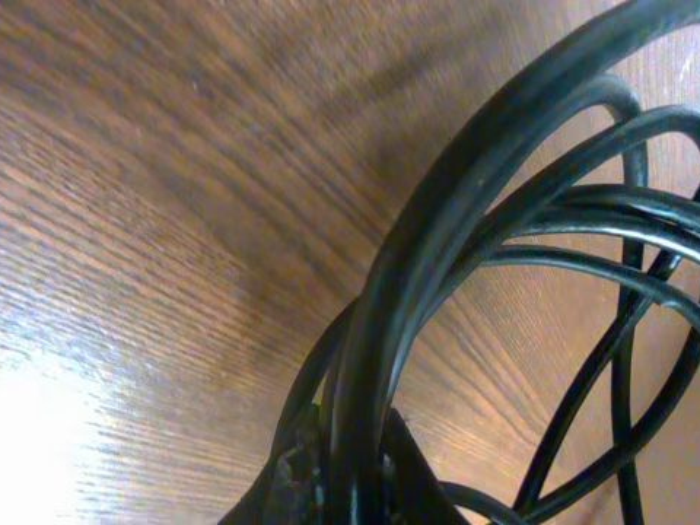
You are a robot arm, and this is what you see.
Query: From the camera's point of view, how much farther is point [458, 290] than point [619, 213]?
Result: 0.101 m
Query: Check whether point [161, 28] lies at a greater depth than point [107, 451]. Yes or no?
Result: no
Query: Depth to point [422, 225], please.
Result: 0.071 m
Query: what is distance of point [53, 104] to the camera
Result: 0.089 m
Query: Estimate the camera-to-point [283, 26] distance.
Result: 0.111 m
